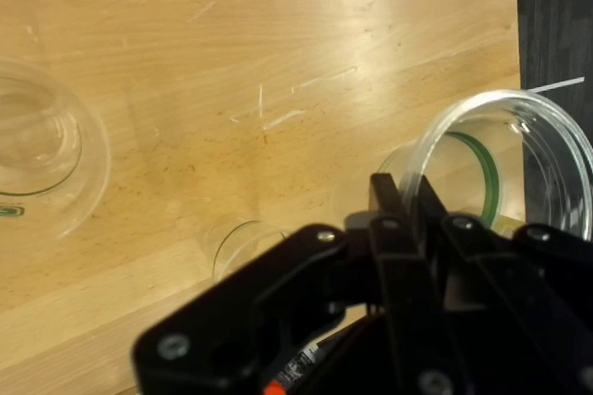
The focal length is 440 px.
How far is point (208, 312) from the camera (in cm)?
8.8
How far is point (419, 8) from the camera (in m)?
0.435
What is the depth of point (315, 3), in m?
0.381
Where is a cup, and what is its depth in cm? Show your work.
Pixel: (28, 160)
Opposite edges: (27, 65), (27, 245)
Apparent size = 245 - 65 = 180 px
True size ≈ 12.6 cm
Distance = focal length · true size / apparent size = 440 · 12.6 / 180 = 30.8 cm
